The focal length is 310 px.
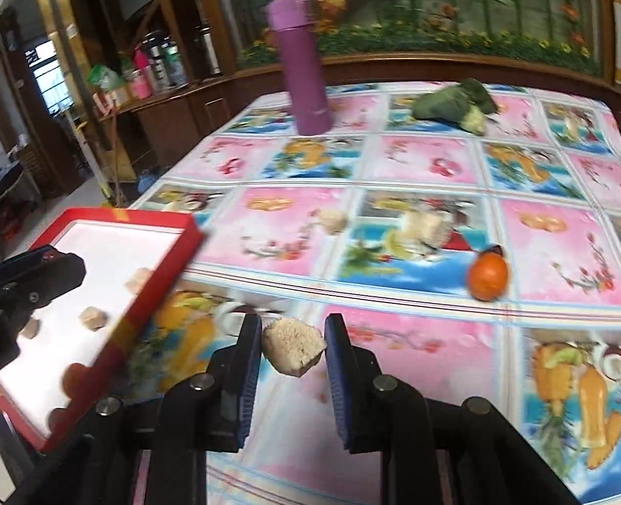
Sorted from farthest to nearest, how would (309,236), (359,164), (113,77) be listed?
(113,77) > (359,164) > (309,236)

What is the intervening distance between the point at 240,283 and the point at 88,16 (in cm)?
226.9

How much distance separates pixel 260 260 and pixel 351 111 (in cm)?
36.3

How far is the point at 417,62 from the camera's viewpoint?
39.90 inches

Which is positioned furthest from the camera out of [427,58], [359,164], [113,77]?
[113,77]

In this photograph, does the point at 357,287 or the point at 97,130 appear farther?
the point at 97,130

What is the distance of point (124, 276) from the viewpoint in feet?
0.904

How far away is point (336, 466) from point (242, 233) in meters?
0.228

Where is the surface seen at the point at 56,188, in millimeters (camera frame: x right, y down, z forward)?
(-2995, -753, 2753)

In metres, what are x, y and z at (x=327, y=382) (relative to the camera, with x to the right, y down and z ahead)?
(0.011, 0.079, 0.179)

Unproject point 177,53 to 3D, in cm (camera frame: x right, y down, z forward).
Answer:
(-70.7, -108.5, 133.9)

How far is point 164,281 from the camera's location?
0.835ft

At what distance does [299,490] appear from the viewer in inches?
5.16

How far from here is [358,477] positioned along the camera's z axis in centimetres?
13.2

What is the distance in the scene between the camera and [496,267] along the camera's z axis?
183 millimetres

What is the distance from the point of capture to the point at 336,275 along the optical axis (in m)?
0.244

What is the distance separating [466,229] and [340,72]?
1154 millimetres

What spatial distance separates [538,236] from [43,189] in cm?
435.3

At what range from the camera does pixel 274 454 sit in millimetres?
148

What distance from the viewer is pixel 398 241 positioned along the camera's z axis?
25.9cm

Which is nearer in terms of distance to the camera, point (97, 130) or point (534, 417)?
point (534, 417)

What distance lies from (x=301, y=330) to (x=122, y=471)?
82 mm

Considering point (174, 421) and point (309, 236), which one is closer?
point (174, 421)
